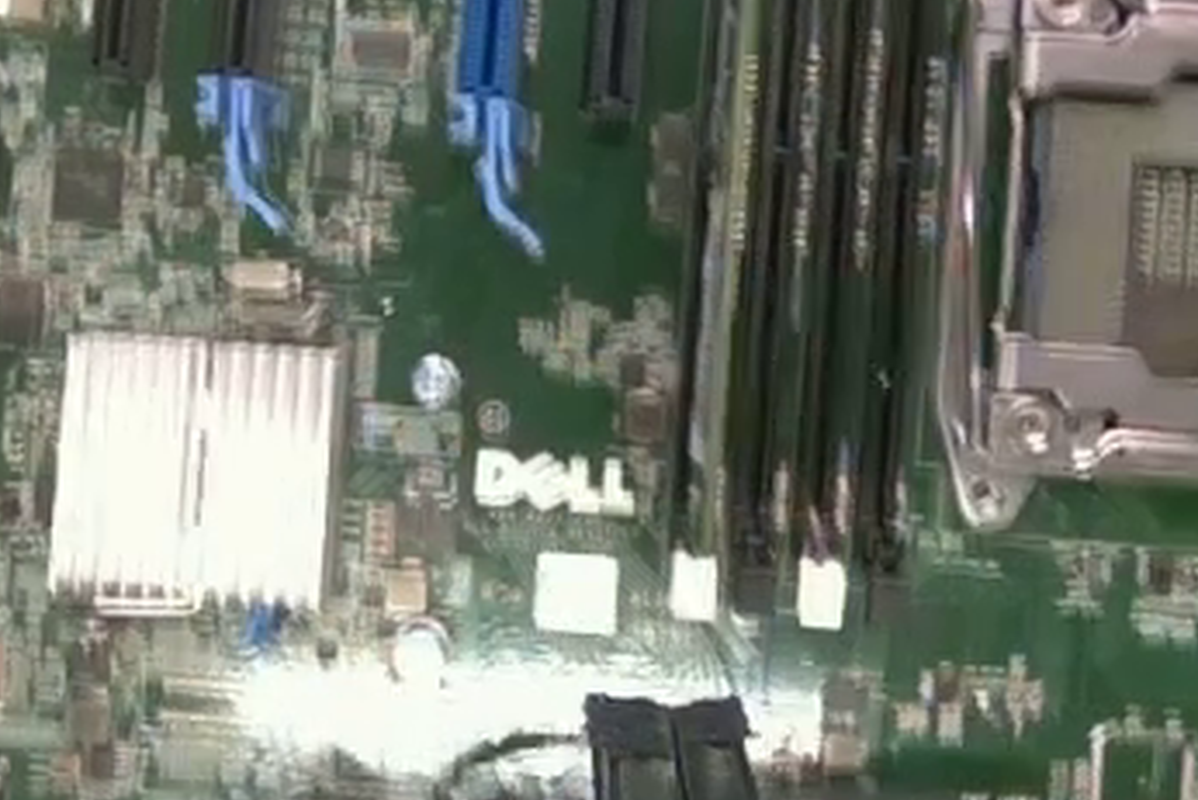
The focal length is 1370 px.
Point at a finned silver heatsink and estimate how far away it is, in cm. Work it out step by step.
Location: (195, 496)
Endpoints: (58, 471), (334, 487)
Size in pixels = sqrt((334 - 58)**2 + (487 - 471)**2) = 276 px
Real size ~ 4.6 cm
Depth = focal length * real size / size in pixels = 1370 * 4.6 / 276 = 22.8 cm
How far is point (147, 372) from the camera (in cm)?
22.5
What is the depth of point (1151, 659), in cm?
22.6
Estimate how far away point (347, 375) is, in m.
0.23
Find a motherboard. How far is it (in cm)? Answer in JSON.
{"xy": [794, 50], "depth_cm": 22.8}
